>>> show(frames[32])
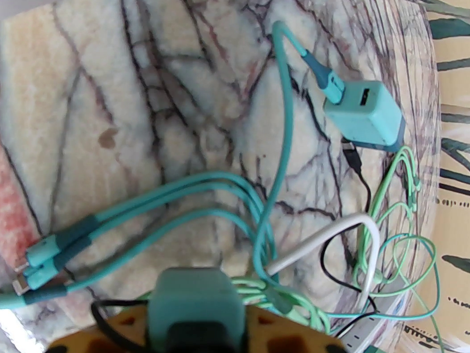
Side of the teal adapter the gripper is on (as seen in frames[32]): left
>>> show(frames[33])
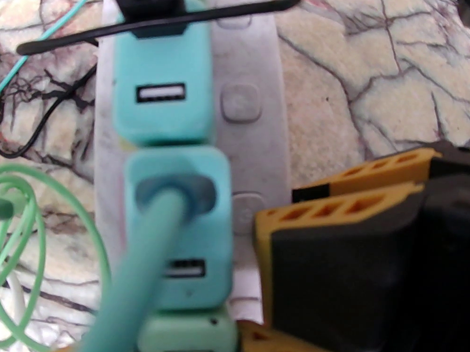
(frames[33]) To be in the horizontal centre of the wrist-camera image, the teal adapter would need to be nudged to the right.
